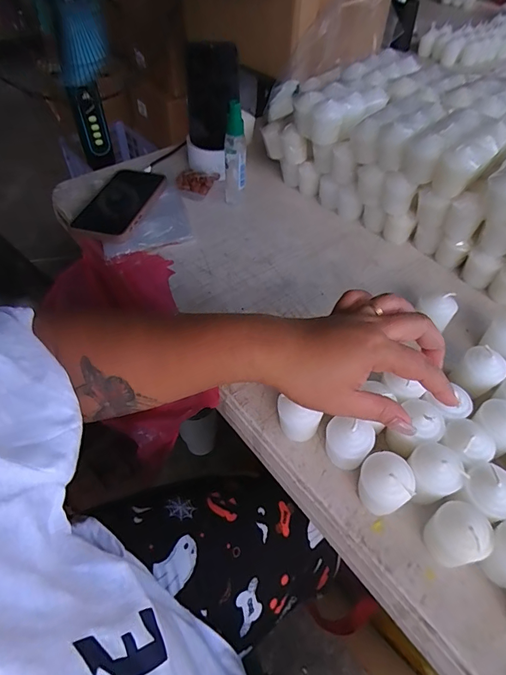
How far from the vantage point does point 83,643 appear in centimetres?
17.5

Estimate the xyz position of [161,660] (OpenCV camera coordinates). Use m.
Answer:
(-0.046, 0.162, 0.200)

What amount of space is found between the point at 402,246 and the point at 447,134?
0.144 meters

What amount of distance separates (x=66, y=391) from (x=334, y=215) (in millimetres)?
451

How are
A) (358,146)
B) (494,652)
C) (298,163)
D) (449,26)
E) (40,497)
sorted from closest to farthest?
(40,497) < (494,652) < (358,146) < (298,163) < (449,26)

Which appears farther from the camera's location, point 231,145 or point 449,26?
point 449,26

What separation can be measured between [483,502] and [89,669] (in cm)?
26.1

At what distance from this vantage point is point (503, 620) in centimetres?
27.2

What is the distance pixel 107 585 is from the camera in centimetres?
21.6

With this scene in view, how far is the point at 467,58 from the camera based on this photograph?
99.5 centimetres

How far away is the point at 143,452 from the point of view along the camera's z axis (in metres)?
0.486

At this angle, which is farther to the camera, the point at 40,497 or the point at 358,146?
the point at 358,146

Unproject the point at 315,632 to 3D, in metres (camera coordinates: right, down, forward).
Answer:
(0.136, 0.645, 0.871)

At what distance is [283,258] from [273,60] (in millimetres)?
806

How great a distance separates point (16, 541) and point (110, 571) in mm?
61

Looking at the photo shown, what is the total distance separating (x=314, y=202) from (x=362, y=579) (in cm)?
49.0

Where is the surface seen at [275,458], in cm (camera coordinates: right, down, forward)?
(2.0, 10.7, 35.3)

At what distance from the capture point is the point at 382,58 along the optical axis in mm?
573

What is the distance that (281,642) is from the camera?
872 millimetres

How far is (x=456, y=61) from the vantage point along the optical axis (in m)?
0.999

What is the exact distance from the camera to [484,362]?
1.171ft

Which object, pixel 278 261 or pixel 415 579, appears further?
pixel 278 261

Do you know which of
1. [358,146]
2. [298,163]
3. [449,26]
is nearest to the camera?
[358,146]
